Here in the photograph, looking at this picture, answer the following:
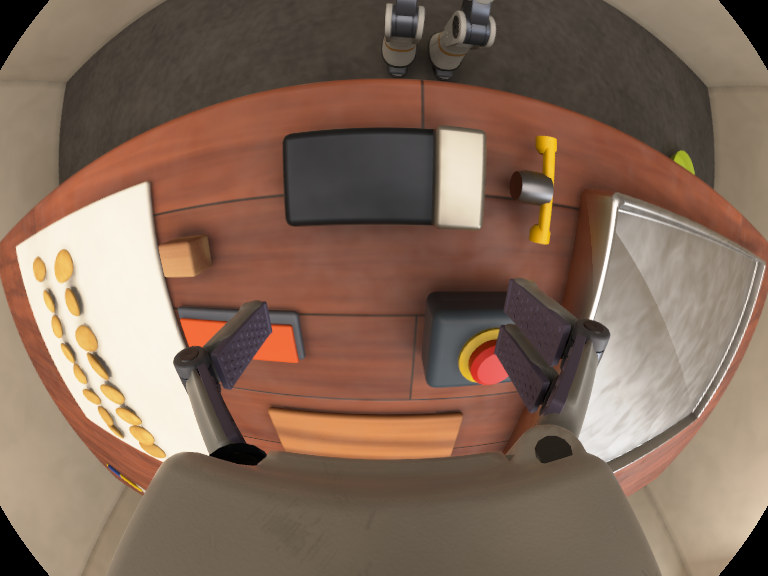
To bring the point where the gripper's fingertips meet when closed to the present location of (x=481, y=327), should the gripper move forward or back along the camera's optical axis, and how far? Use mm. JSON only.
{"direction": "forward", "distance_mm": 43}

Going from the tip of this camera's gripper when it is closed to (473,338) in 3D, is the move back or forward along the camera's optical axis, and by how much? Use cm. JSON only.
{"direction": "forward", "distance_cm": 4.3}

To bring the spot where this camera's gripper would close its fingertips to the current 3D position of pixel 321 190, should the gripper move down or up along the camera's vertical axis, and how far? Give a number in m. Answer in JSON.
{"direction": "up", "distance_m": 0.072}

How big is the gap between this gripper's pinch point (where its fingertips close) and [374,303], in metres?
0.087

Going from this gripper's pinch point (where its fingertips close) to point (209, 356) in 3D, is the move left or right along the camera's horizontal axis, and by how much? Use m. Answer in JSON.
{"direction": "left", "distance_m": 0.069}

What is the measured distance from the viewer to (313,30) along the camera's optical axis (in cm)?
66.7

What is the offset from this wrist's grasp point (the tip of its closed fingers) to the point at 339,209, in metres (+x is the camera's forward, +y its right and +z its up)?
(0.020, -0.027, 0.061)

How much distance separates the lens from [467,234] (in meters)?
0.194

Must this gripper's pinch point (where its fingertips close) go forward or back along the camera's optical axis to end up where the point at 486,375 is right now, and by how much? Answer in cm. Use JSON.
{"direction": "forward", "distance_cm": 3.9}

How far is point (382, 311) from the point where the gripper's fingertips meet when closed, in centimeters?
8.9

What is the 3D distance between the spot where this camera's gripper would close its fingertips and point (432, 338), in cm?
6.4

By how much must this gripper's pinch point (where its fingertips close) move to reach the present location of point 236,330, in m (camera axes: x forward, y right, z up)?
(-0.031, -0.063, -0.003)

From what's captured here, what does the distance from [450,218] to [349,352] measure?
15.1 centimetres

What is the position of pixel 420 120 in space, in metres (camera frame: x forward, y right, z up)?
(0.162, 0.026, 0.119)

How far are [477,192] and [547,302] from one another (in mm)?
74

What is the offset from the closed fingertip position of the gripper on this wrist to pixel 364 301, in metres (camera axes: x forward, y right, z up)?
(0.086, -0.017, 0.004)

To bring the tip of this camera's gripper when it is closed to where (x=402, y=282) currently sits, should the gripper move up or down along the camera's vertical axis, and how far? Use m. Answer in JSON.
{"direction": "up", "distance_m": 0.019}

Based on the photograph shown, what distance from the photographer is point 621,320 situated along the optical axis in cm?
21.1

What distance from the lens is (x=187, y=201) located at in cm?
18.1

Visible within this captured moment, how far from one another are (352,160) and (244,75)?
1.127 meters
